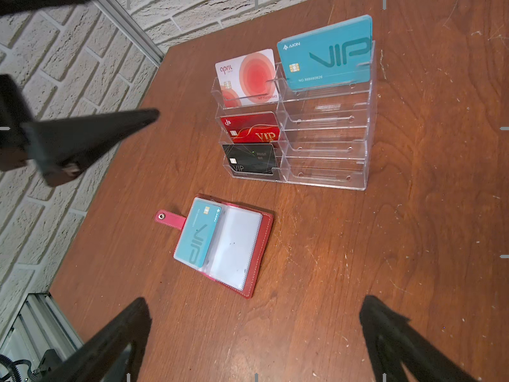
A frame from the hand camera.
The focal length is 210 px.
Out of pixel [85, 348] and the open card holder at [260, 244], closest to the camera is pixel [85, 348].
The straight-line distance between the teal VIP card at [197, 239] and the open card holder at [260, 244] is 103 millimetres.
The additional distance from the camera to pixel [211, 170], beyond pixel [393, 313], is 309 millimetres.
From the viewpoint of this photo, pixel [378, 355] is 86 millimetres away.
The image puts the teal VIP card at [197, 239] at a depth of 326 millimetres.
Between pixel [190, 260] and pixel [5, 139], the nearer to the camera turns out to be pixel [5, 139].
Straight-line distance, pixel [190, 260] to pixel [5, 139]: 236 millimetres.
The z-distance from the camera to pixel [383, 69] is 292 millimetres.
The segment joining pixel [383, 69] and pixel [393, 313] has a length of 316 millimetres.
